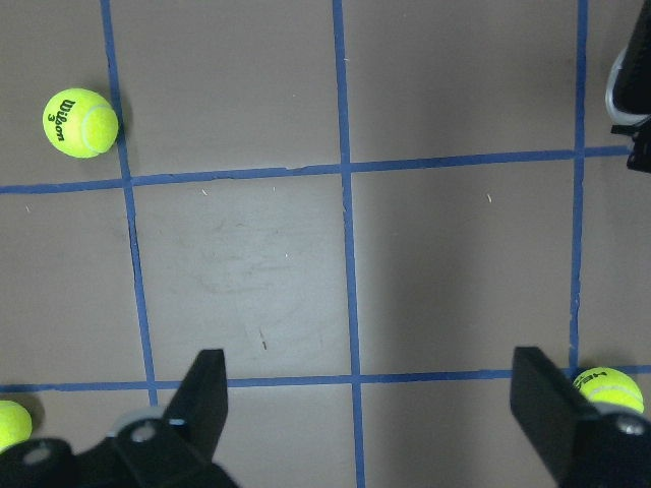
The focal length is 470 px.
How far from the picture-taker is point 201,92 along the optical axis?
50.4cm

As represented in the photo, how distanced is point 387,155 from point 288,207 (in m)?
0.120

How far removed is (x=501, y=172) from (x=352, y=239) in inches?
6.77

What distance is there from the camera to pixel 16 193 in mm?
529

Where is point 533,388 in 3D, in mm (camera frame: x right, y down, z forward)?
(55, 39, 127)

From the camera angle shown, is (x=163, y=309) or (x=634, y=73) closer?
(x=634, y=73)

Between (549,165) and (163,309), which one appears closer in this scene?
(549,165)

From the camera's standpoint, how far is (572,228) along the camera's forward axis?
0.496 metres

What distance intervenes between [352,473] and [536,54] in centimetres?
49.7

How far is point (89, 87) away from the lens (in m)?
0.511

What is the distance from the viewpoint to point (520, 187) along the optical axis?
1.625 feet

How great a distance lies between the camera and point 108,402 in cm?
55.2

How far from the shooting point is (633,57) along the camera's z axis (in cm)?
27.7

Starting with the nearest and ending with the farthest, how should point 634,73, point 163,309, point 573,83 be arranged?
1. point 634,73
2. point 573,83
3. point 163,309

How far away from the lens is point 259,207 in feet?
1.689

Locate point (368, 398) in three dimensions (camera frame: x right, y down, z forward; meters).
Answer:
(0.046, 0.171, 0.531)

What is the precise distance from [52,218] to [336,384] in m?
0.371

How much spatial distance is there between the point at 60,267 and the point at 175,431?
1.701 ft

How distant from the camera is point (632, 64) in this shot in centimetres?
27.8

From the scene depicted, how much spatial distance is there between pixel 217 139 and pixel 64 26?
0.666 ft

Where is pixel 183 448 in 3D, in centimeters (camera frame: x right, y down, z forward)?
(-2.8, 3.9, 9.1)

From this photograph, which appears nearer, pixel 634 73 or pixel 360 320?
pixel 634 73

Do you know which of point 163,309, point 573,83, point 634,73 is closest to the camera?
point 634,73
